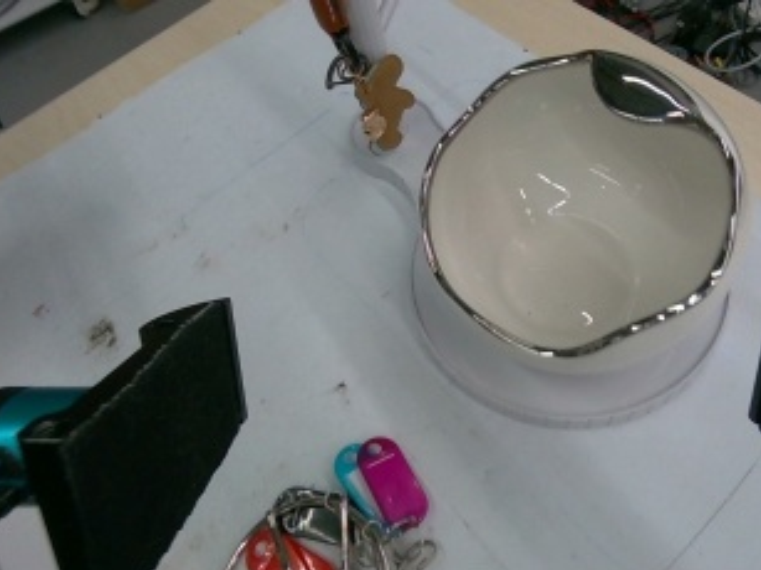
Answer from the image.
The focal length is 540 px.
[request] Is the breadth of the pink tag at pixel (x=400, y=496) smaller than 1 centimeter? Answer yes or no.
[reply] No.
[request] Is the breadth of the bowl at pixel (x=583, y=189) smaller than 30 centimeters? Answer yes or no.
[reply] Yes.
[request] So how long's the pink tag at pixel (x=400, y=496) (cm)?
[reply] 4.5 centimeters.
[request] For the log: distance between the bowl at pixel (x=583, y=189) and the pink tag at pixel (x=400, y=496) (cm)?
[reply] 17.3 centimeters.
